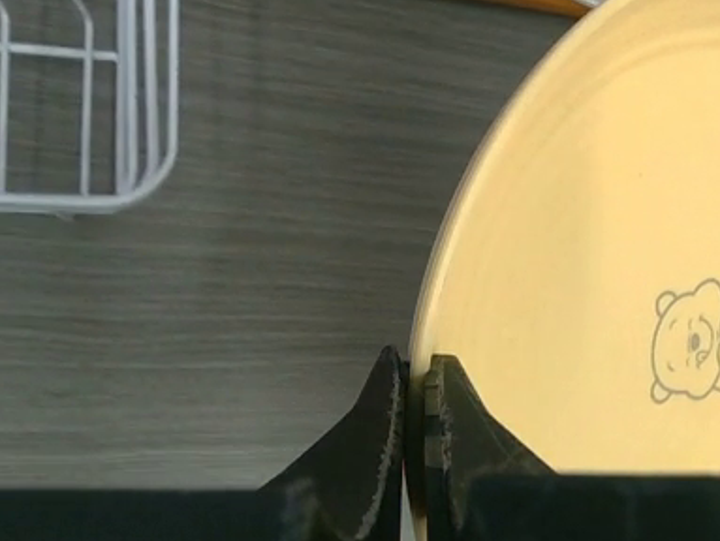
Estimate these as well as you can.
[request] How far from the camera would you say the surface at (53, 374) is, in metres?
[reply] Approx. 0.307m
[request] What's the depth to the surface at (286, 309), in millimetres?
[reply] Approx. 336mm
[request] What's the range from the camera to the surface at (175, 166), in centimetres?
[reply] Approx. 33.0cm
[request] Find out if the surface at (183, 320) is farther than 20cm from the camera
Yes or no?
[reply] Yes
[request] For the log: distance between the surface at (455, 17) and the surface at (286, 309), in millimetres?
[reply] Approx. 173mm
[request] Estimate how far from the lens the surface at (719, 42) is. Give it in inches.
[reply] Approx. 6.7in
